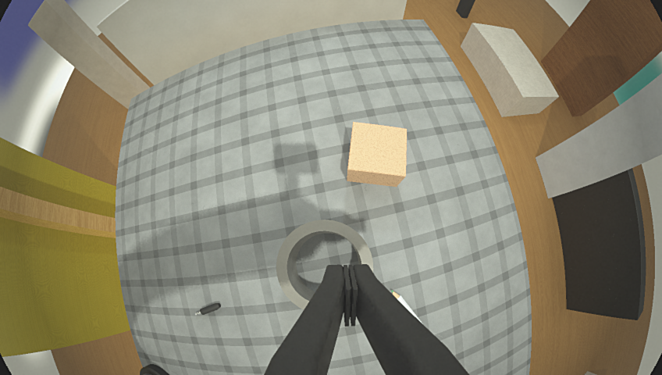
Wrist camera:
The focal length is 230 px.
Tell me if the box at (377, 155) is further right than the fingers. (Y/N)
Y.
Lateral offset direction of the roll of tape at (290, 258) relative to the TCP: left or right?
left
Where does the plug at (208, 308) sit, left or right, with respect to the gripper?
left
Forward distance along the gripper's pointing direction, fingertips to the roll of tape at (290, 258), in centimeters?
10.6
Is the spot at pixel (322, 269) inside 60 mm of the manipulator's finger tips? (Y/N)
N.
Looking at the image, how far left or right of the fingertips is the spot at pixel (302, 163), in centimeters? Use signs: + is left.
4.7
